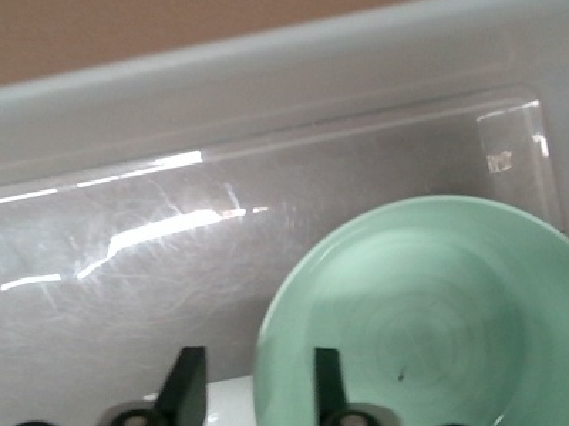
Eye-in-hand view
**Question:** In this picture, how far from the camera is the mint-green bowl at <458, 345>?
**Answer:** about 21.7 centimeters

**Question:** In this picture, how far from the camera is the surface at <305, 127>?
**Answer:** about 21.5 centimeters

**Question:** In this picture, how far from the camera is the surface at <101, 362>?
**Answer:** about 22.1 centimeters

**Question:** In this picture, how far from the camera is the surface at <391, 190>?
**Answer:** about 21.6 centimeters

**Question:** In this picture, how far from the camera is the surface at <448, 100>?
**Answer:** about 21.3 centimeters

**Question:** In this picture, how far from the camera is the surface at <74, 277>?
**Answer:** about 22.0 centimeters

